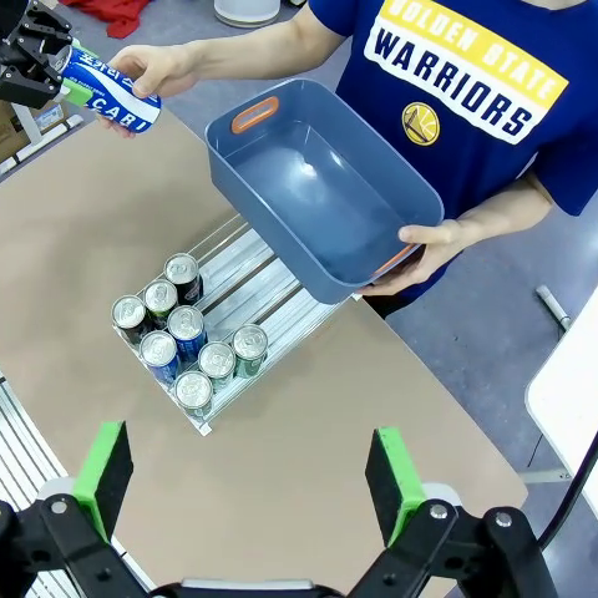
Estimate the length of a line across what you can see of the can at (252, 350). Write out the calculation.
Physical span: about 4.3 cm
Opposite edges: (234, 350), (265, 350)
Span in pixels = 265 - 234 = 31 px
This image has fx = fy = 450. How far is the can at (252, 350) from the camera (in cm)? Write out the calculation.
Distance from the camera = focal length * physical span / span in pixels = 450 * 4.3 / 31 = 62.4 cm
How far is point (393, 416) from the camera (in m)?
0.727
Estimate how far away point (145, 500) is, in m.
0.672
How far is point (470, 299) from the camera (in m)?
1.768
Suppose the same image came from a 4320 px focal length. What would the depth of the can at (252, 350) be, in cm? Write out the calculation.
Distance from the camera = focal length * physical span / span in pixels = 4320 * 4.3 / 31 = 599.2 cm
